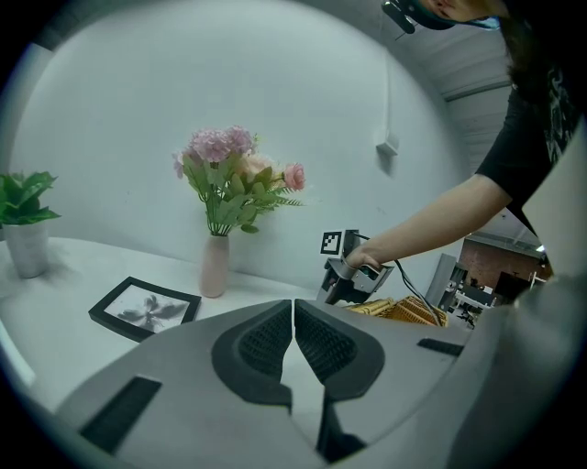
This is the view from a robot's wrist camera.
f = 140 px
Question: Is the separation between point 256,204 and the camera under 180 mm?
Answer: no

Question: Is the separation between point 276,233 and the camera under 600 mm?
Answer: yes

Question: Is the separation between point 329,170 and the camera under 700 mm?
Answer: yes

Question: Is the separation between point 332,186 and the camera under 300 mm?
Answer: no

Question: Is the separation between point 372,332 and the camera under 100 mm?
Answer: yes

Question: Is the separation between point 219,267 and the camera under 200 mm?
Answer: no

